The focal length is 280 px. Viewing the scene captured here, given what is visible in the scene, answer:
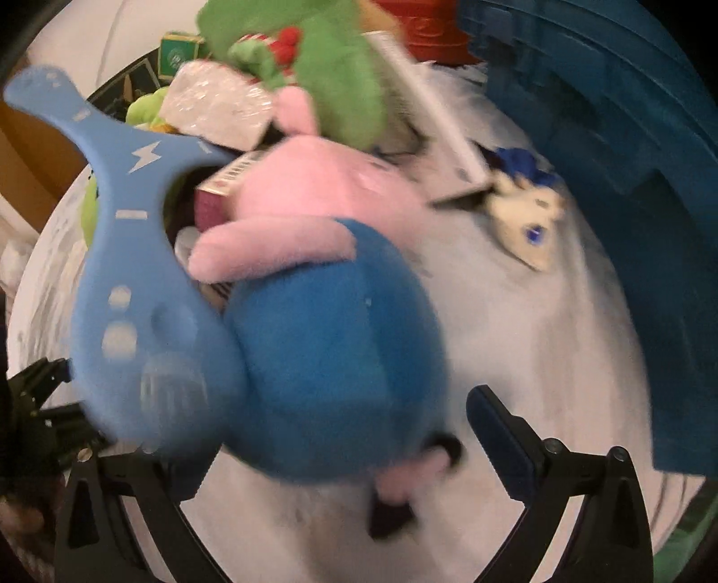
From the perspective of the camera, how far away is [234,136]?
0.15 m

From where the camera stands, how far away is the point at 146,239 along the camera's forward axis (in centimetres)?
8.3

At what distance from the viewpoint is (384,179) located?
0.14 meters

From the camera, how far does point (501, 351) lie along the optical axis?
16.0 centimetres

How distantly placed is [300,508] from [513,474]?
4.99 inches

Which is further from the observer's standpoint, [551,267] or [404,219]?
[551,267]

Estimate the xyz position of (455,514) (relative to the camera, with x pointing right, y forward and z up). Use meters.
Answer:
(0.061, 0.122, -0.125)

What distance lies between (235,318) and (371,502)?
0.12 m

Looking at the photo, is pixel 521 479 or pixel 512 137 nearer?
pixel 521 479

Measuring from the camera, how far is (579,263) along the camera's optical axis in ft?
0.58

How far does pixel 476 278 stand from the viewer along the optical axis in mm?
182

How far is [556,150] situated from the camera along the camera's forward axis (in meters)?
0.18

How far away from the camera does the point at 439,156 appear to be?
0.495ft

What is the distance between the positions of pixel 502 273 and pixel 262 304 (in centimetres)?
16.8

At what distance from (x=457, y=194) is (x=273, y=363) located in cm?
15.2

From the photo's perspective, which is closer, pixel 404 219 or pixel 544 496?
pixel 544 496

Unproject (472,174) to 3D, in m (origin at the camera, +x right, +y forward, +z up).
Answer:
(0.074, 0.147, 0.082)
